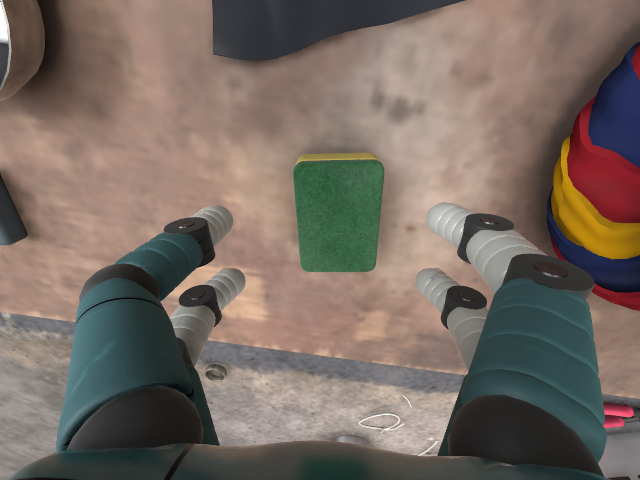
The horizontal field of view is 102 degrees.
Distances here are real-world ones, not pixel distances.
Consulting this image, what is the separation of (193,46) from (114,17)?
51mm

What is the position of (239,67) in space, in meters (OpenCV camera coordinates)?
(-0.056, -0.120, 0.182)

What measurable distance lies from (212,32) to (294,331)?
28.6 centimetres

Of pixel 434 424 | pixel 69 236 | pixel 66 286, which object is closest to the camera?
pixel 69 236

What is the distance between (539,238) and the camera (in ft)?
0.782

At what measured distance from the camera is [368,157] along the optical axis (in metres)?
0.189

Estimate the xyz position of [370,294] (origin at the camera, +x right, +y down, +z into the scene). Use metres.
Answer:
(0.054, 0.058, 0.279)

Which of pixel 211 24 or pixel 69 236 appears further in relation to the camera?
pixel 69 236

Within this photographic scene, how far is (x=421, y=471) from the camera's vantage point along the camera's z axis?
0.031 m

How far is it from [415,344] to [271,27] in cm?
33.5

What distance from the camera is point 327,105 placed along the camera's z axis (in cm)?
19.1

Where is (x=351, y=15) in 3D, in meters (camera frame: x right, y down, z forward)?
(0.020, -0.141, 0.164)

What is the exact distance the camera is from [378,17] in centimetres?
16.5

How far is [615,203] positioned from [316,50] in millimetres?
213

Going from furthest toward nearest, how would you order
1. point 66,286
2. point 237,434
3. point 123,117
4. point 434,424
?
point 237,434
point 434,424
point 66,286
point 123,117

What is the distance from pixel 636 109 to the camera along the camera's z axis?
14.4cm

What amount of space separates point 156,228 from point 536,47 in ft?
1.075

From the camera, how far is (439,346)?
1.034 feet

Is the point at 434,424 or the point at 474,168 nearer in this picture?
the point at 474,168

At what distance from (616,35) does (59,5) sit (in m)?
0.357

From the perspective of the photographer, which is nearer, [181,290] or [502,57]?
[502,57]

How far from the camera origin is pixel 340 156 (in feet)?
0.638

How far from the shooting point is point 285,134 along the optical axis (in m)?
0.202
